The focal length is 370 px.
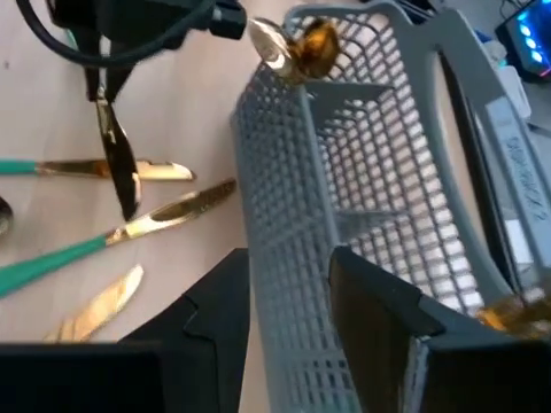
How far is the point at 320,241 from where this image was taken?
0.24 metres

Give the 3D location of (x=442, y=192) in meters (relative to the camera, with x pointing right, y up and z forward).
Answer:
(0.116, 0.010, 0.266)

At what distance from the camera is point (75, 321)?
0.26 meters

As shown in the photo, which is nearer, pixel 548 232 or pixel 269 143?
pixel 548 232

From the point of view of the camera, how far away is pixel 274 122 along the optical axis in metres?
0.30

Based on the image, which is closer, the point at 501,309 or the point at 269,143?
the point at 501,309

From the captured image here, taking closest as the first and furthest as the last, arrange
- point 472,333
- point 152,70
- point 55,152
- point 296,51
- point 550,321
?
point 472,333 → point 550,321 → point 296,51 → point 55,152 → point 152,70

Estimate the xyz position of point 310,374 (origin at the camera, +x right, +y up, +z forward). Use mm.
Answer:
(23, -114, 254)

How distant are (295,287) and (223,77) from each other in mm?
255

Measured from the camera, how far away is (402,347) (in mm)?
66

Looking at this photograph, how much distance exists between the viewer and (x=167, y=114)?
1.175ft

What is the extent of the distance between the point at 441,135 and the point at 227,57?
0.847 feet

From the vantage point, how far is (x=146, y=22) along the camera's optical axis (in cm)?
18.9

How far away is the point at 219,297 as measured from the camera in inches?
2.87

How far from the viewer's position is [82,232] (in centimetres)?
28.3

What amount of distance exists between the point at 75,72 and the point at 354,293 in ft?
1.14

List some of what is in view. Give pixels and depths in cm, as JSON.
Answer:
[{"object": "knife", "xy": [122, 161], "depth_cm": 28.1}]

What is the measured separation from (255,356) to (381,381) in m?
0.26
